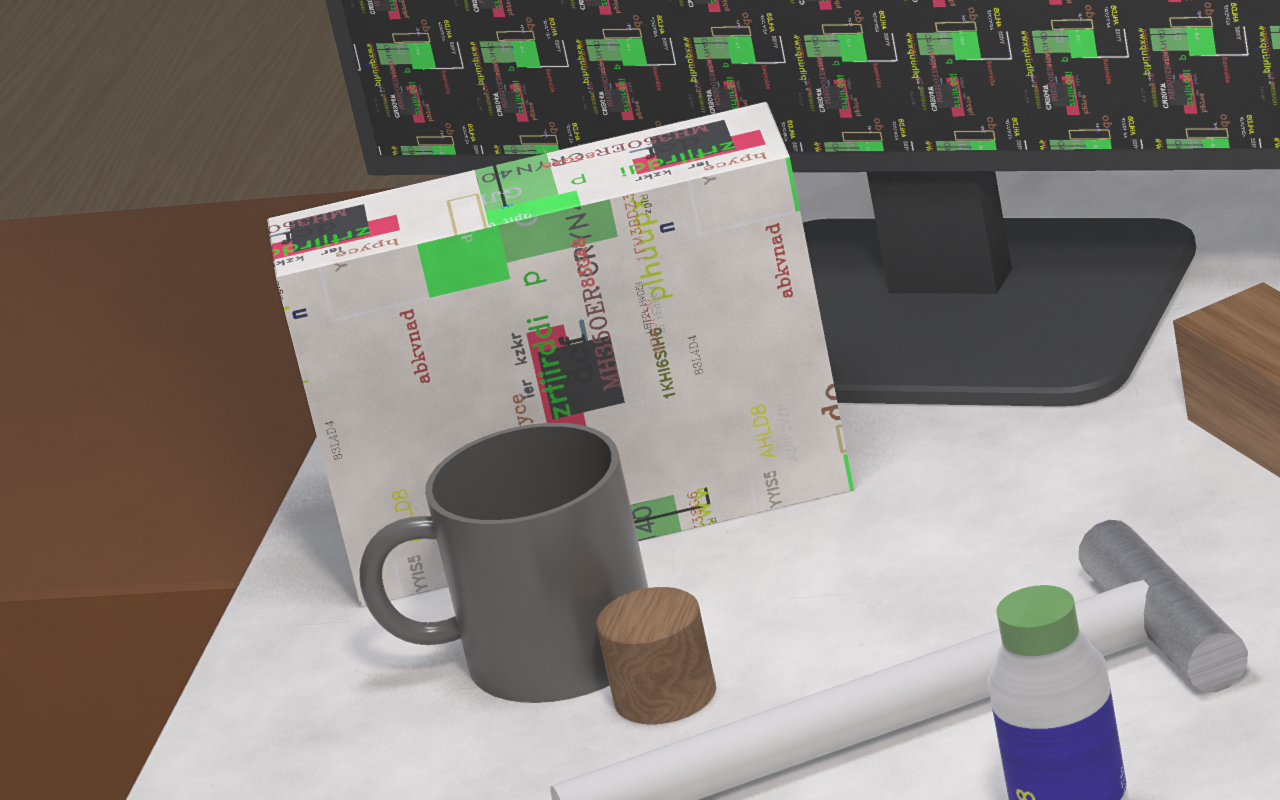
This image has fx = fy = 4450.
Measured from the camera, the box @ (570, 326) is 1.9 metres away.
By my estimate, the bottle @ (1053, 703) is 1.7 metres from the camera.
A straight line from the monitor @ (890, 117) to the bottle @ (1053, 703) would be 0.5 metres long.
From the viewpoint of this photo, the monitor @ (890, 117) is 2.1 metres away.
The distance of the box @ (570, 326) from the cylinder @ (656, 655) is about 0.2 metres.
